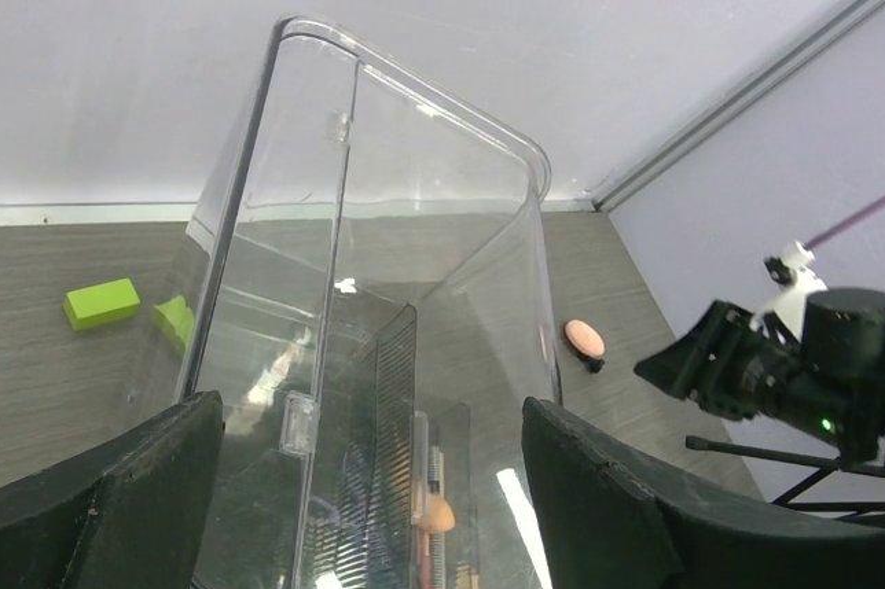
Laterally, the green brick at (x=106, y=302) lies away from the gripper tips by 8.4 in to the left.
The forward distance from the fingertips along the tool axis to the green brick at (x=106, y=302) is 9.4 in.
